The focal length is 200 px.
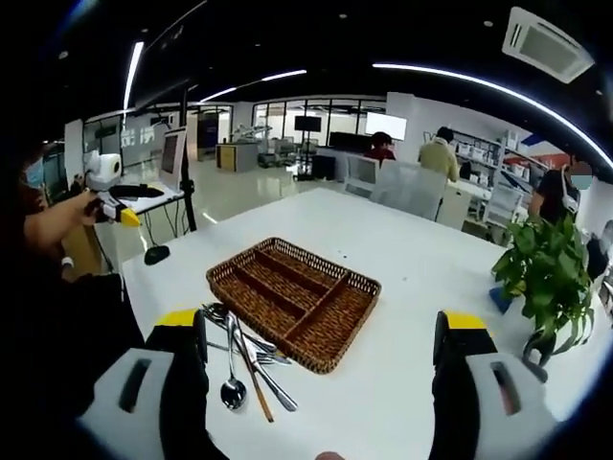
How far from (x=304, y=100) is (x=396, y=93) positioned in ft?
8.818

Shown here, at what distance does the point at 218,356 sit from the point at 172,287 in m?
0.254

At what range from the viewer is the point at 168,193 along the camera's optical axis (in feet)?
2.017

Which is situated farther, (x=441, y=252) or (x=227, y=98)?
(x=227, y=98)

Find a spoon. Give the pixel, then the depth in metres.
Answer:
[233,369], 0.269 metres

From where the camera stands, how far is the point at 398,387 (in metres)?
0.255

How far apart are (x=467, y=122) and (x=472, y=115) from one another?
264 millimetres

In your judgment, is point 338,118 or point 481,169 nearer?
point 481,169

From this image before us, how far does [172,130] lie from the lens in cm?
63.3

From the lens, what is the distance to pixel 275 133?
19.127ft

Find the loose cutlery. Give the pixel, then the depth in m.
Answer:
(244, 351), 0.304 m

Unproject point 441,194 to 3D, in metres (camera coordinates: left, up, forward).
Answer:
(-0.760, 0.180, 1.067)

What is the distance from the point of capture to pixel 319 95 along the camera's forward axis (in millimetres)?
5112

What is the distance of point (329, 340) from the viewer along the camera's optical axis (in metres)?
0.353

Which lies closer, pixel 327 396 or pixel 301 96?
pixel 327 396

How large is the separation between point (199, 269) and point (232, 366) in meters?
0.321

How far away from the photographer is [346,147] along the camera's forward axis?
4.818 metres

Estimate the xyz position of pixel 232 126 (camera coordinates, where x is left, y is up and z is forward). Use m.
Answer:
(2.769, 3.141, 5.642)

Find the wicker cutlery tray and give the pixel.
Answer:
[292,298]

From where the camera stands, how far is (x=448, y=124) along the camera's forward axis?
148.72 inches
